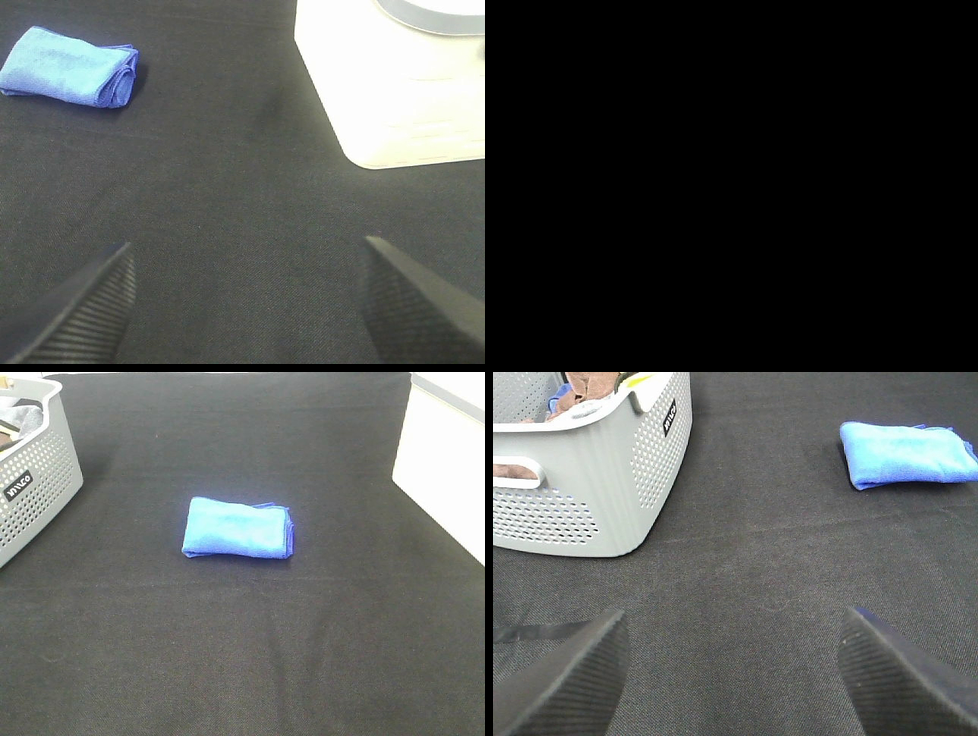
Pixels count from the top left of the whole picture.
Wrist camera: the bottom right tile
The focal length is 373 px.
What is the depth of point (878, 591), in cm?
41.8
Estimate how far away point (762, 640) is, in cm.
38.0
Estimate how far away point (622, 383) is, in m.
0.544
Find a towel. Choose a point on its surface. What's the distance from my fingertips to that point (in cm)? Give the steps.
Where the fingertips would meet: at (733, 636), depth ≈ 12.1 cm
Towel: at (905, 453), depth ≈ 51.0 cm
Ahead = object depth − fingertip depth = 51.0 − 12.1 = 38.9 cm
Right of the fingertips ≈ 23.2 cm
Down from the fingertips ≈ -14.5 cm
Distance = √(ahead² + right² + down²) = √(38.9² + 23.2² + (-14.5)²) = 47.6 cm
